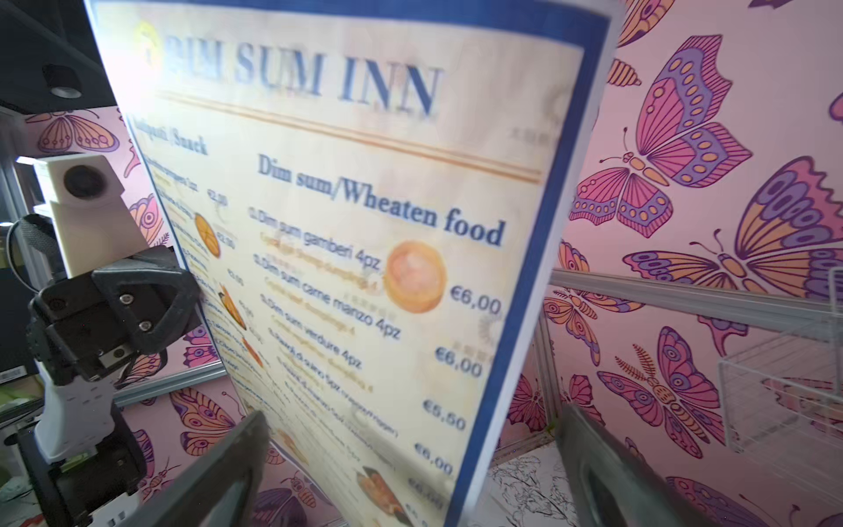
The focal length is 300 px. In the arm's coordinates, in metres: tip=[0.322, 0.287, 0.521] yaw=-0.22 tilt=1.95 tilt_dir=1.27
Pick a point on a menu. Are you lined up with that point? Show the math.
Menu: pixel (358, 141)
Going straight down, the gripper lands at: (416, 427)
Error right in the image ≈ 0.003 m
Error up in the image ≈ -0.023 m (as if seen from straight overhead; perspective puts the point's pixel above the landing spot)
Image right, in the arm's axes = (cos(yaw), sin(yaw)) = (cos(-0.22), sin(-0.22)) = (0.976, -0.218)
Image up, in the arm's axes = (-sin(yaw), cos(yaw)) = (0.218, 0.976)
Move = error right × image right + error up × image up = 0.003 × (0.976, -0.218) + (-0.023) × (0.218, 0.976) = (-0.002, -0.023) m
Goal = tip + move = (0.322, 0.287) + (-0.002, -0.023) = (0.320, 0.264) m
Length of the move = √((-0.002)² + (-0.023)²) = 0.023 m
Lined up (within 0.02 m)? 0.023 ≥ 0.02, so no
